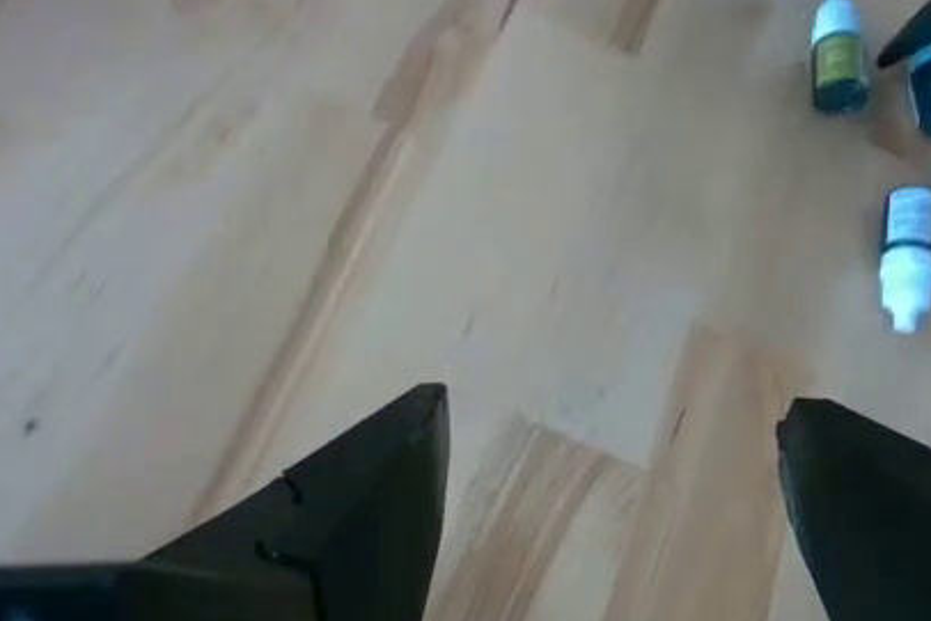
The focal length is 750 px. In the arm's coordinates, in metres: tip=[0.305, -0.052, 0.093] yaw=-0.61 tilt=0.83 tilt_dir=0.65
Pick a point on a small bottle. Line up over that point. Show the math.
Small bottle: at (840, 74)
Where the gripper would land: (485, 507)
Gap right in the image: about 0.108 m
Gap up in the image: about 0.142 m
Image right, in the arm's axes = (cos(yaw), sin(yaw)) = (cos(-0.61), sin(-0.61)) = (0.820, -0.573)
Image up, in the arm's axes = (-sin(yaw), cos(yaw)) = (0.573, 0.820)
Move = gap right * image right + gap up * image up = 0.108 * (0.820, -0.573) + 0.142 * (0.573, 0.820) = (0.170, 0.055) m
Goal = tip + move = (0.305, -0.052) + (0.170, 0.055) = (0.475, 0.003) m
Length of the move = sqrt(0.170^2 + 0.055^2) = 0.179 m
Lined up to begin with (within 0.02 m)? 0.179 >= 0.02, so no
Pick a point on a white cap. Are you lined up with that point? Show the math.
White cap: at (911, 262)
Where the gripper would land: (485, 507)
Gap right in the image: about 0.127 m
Gap up in the image: about 0.077 m
Image right, in the arm's axes = (cos(yaw), sin(yaw)) = (cos(-0.61), sin(-0.61)) = (0.820, -0.573)
Image up, in the arm's axes = (-sin(yaw), cos(yaw)) = (0.573, 0.820)
Move = gap right * image right + gap up * image up = 0.127 * (0.820, -0.573) + 0.077 * (0.573, 0.820) = (0.148, -0.010) m
Goal = tip + move = (0.305, -0.052) + (0.148, -0.010) = (0.453, -0.062) m
Length of the move = sqrt(0.148^2 + (-0.010)^2) = 0.148 m
Lined up (within 0.02 m)? 0.148 >= 0.02, so no
